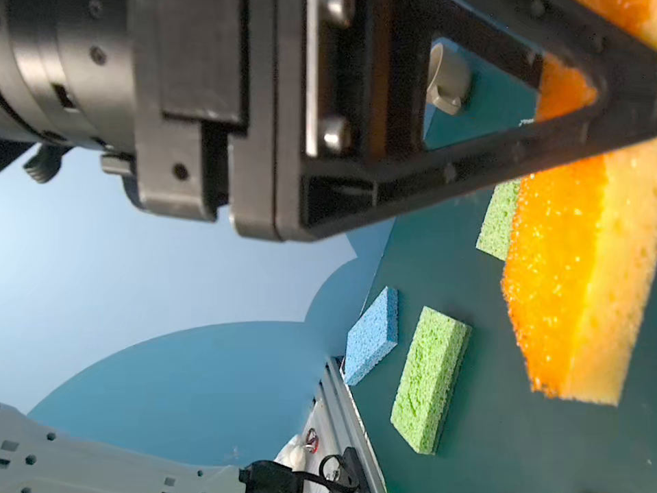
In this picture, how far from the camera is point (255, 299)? It's roughly 76.7 cm from the lens.
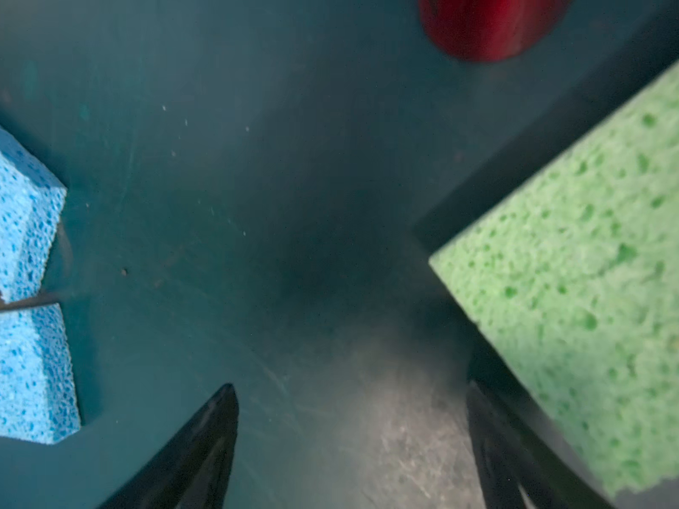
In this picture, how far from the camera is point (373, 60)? It's roughly 10.1 cm from the lens.
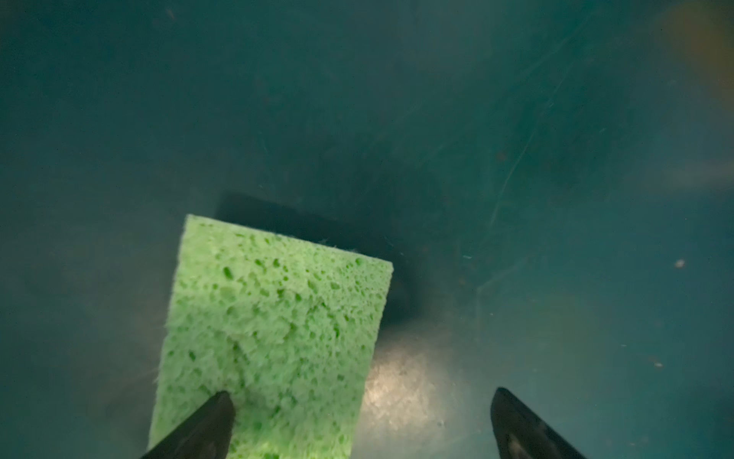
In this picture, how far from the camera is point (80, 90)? It's roughly 8.4 cm from the lens.
